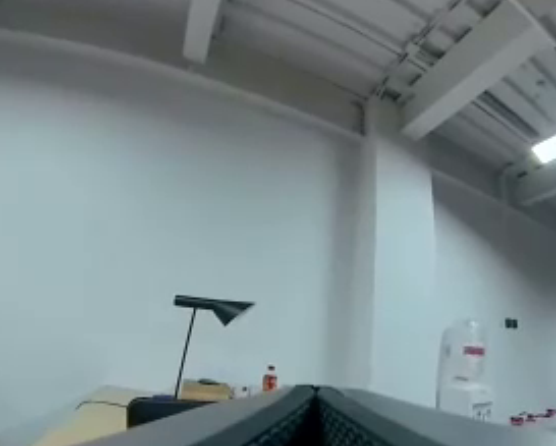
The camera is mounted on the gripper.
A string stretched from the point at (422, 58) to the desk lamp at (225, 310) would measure 209 cm.
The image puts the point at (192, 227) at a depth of 171 cm.
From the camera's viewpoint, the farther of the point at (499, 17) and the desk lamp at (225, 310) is the point at (499, 17).
